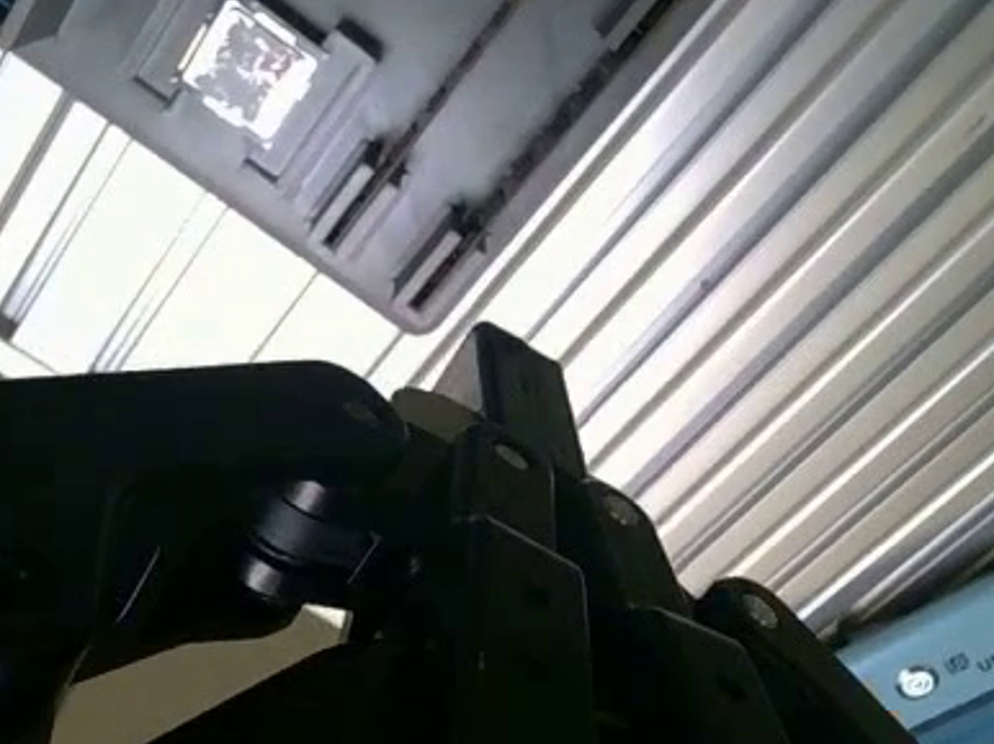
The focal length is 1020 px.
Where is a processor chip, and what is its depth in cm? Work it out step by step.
Pixel: (251, 68)
Edge pixels: (199, 34), (296, 102)
Apparent size = √((296 - 199)² + (102 - 34)²) = 118 px
Real size ≈ 3.6 cm
Distance = focal length · real size / apparent size = 1020 · 3.6 / 118 = 31.1 cm
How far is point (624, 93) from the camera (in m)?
0.332
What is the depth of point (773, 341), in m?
0.382
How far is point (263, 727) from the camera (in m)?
0.075
